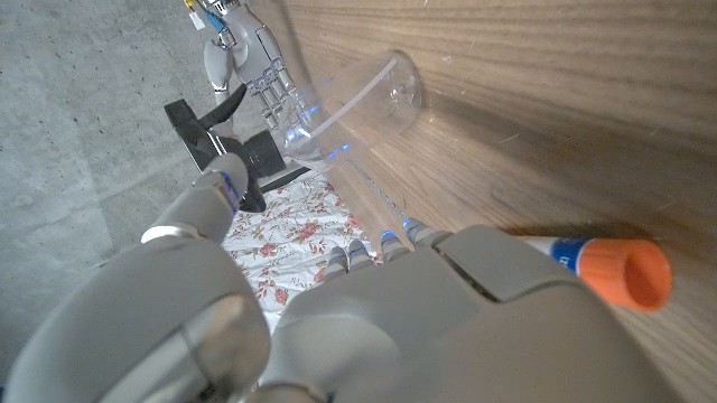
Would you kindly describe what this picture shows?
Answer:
A grey robot hand reaches over a wooden surface with a clear plastic container and an orange-capped tube, while another robotic hand, a black object and a floral cloth are visible beyond.
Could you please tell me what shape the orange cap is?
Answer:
The orange cap is cylindrical.
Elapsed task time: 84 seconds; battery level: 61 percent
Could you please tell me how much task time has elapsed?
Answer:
The elapsed task time is 84 seconds.
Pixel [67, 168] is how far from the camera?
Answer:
Approximately 0.772 metres.
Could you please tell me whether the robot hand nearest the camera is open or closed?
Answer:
It looks open.
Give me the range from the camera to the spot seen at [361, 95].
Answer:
Approximately 0.198 metres.
